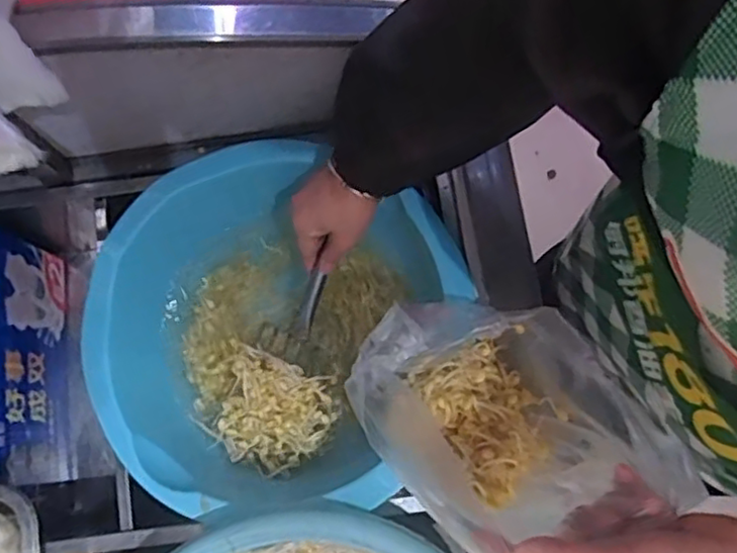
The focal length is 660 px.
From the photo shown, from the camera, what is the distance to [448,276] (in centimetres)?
63.9

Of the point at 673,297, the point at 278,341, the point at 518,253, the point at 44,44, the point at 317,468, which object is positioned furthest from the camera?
the point at 278,341

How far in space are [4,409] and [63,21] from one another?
40.8 centimetres

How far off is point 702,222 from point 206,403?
0.61 metres

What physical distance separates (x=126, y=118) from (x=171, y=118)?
43mm

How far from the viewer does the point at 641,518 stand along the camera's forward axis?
357 millimetres

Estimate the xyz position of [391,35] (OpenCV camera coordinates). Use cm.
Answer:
(1.8, -18.6, 50.5)

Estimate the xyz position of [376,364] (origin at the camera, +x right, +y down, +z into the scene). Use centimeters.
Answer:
(0.6, 7.0, 52.4)

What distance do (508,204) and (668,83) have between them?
0.35 metres

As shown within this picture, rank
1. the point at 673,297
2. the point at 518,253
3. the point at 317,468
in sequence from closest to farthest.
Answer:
the point at 673,297 < the point at 518,253 < the point at 317,468

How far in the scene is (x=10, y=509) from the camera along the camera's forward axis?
0.59 meters

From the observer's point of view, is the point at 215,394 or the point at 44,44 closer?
the point at 44,44

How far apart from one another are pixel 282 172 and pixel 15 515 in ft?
1.36

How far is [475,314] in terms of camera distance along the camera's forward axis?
555 mm

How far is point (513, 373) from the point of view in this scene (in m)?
0.58

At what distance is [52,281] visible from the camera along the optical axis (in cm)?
84.5

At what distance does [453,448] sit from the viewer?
544 millimetres

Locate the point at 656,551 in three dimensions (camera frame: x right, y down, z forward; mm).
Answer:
(143, 136, 328)

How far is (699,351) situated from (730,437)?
81 millimetres

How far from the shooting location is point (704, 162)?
263 millimetres

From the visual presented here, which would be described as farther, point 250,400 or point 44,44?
point 250,400

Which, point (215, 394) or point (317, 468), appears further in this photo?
point (215, 394)

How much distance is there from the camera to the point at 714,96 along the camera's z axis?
0.25 meters
